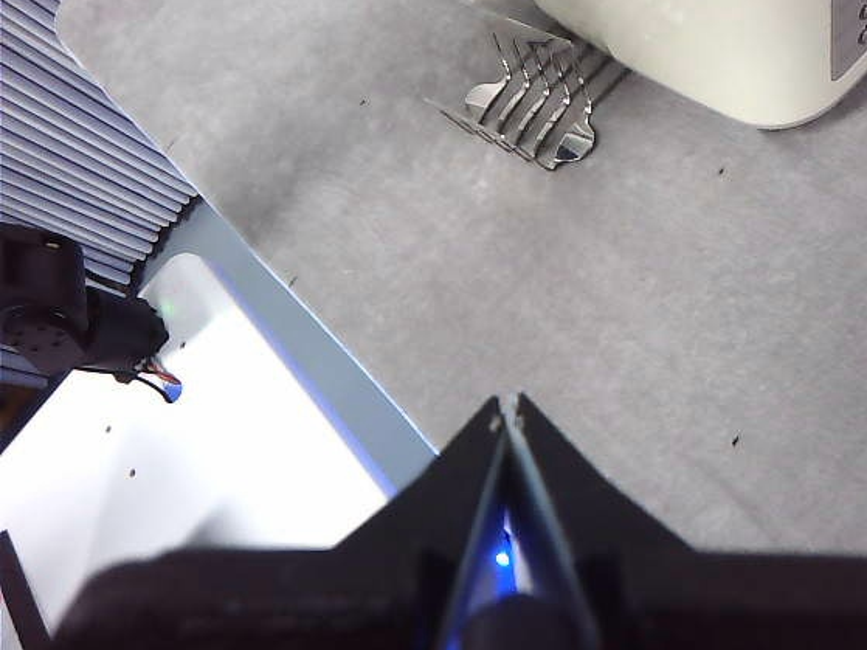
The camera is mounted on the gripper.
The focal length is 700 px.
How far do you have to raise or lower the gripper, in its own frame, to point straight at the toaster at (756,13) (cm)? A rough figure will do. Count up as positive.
7

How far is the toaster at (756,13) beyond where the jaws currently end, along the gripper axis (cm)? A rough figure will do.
24

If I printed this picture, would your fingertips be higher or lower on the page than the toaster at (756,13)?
lower

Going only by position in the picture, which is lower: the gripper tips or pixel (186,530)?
pixel (186,530)

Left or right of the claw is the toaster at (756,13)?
right

